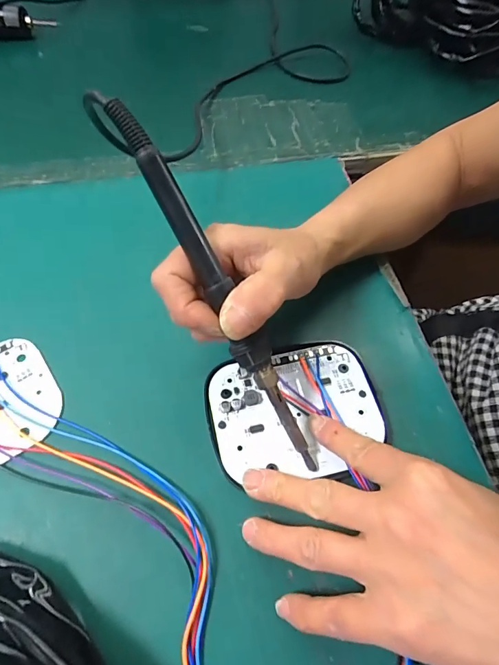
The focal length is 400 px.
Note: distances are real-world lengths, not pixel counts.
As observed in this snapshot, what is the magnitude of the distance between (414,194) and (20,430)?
321 millimetres

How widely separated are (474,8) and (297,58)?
0.215 m

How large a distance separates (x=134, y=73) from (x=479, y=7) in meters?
0.461

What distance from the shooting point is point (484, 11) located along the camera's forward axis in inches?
18.66

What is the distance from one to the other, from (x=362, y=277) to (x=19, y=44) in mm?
565

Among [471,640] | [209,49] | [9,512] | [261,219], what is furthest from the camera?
[209,49]

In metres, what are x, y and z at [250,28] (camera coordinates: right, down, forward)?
(0.001, -0.442, 0.577)

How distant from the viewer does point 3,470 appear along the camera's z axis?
0.778 feet

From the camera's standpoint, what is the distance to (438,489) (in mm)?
163

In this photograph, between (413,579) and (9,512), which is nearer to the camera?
(413,579)

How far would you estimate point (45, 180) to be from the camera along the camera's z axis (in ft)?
1.246

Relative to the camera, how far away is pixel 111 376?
36.4 cm

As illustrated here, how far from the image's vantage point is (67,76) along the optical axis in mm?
582

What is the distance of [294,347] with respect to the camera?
0.278 metres

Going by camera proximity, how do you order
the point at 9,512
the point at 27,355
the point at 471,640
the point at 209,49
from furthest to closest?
the point at 209,49
the point at 27,355
the point at 9,512
the point at 471,640

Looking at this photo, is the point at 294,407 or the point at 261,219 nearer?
the point at 294,407

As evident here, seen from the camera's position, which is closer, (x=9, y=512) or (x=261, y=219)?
(x=9, y=512)

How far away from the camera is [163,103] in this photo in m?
0.623

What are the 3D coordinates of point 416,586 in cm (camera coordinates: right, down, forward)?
(6.5, 9.9, 15.4)

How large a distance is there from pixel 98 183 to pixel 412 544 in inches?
15.13

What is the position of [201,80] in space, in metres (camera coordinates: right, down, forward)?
(-0.073, -0.386, 0.608)

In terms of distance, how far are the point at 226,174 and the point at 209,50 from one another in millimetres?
325

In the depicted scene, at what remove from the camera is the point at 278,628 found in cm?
20.2
